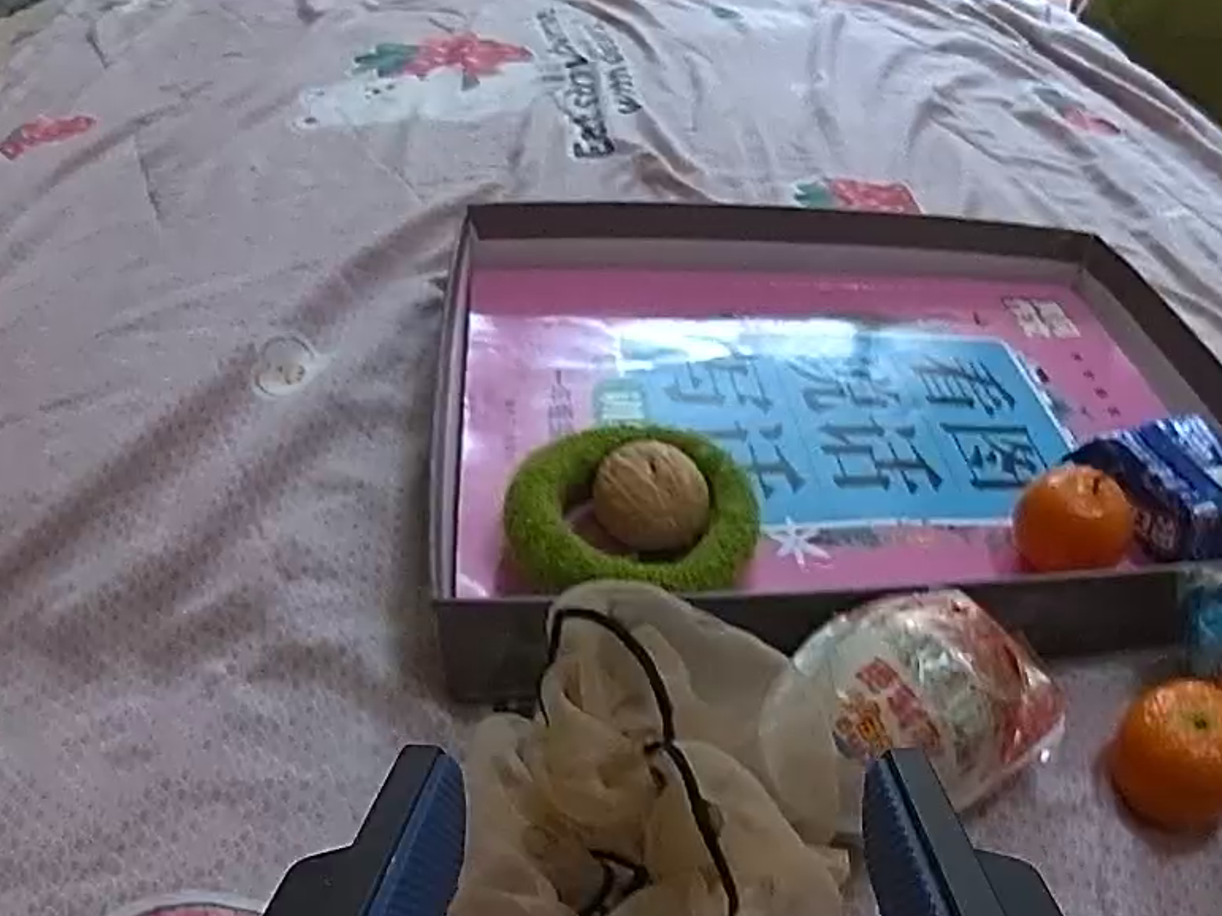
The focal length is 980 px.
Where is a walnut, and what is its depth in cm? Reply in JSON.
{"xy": [634, 504], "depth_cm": 27.6}
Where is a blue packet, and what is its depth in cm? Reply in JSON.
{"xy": [1189, 485], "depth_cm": 29.7}
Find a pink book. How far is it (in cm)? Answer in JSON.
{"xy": [848, 398], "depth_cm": 35.7}
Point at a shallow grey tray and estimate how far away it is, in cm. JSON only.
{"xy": [785, 224], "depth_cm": 41.8}
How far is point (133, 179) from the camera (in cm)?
43.9
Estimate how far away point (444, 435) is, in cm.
29.6
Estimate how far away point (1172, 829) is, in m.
0.226
